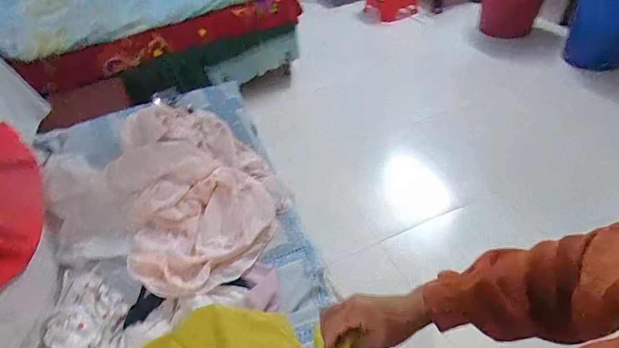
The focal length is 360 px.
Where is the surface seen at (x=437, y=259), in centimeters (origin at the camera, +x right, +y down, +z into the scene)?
(57.9, 38.5, 163.9)

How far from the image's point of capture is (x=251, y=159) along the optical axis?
1090 millimetres

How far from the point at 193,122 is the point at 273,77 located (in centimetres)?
123.8

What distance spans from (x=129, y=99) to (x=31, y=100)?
2.519ft

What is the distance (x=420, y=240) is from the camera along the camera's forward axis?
61.63 inches

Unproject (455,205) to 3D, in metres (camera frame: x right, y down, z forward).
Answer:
(0.633, 0.138, 1.569)

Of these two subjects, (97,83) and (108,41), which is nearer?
(108,41)

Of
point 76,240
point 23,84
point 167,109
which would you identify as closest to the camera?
point 76,240

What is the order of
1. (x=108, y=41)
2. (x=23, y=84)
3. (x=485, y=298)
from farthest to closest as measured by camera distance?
(x=108, y=41) → (x=23, y=84) → (x=485, y=298)

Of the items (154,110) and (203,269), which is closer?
(203,269)

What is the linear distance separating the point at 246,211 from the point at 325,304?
1.029 ft

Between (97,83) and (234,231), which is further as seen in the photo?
(97,83)

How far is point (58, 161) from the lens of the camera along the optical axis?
105.3cm

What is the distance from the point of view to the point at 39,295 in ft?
2.753

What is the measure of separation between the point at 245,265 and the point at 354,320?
1.592 ft

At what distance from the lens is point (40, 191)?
1.027 metres

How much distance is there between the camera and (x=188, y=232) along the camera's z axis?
2.966 ft

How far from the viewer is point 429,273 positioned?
1.649m

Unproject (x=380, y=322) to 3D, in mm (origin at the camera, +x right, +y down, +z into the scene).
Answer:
(82, 172, 419)

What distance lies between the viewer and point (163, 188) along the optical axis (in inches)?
37.44

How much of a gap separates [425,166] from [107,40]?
69.79 inches

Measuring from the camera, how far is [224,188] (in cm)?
96.7

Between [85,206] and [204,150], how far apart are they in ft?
1.147
